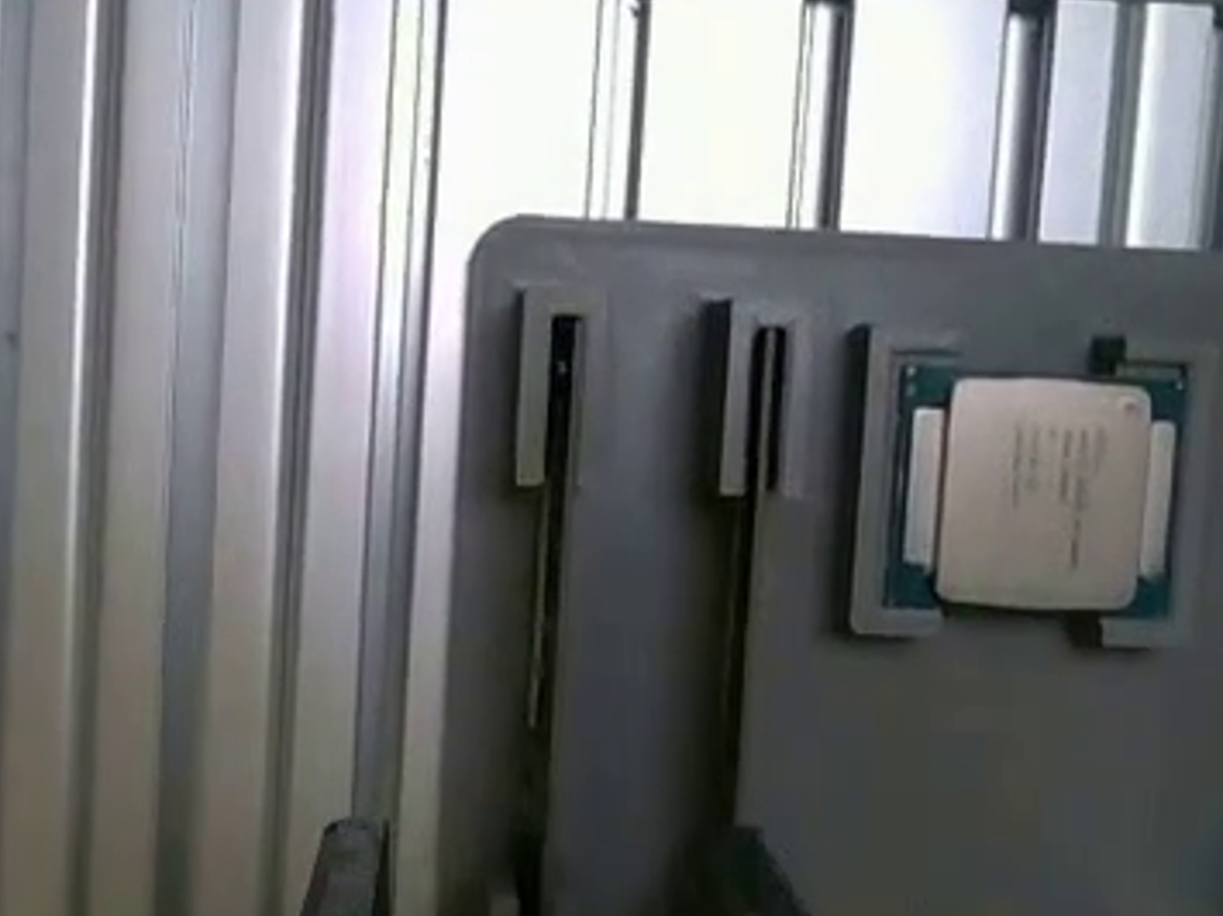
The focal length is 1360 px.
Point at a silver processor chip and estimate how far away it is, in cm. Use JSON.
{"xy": [1049, 456], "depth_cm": 24.6}
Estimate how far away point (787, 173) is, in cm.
26.4
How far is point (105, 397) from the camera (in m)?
0.267
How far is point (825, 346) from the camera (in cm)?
25.8
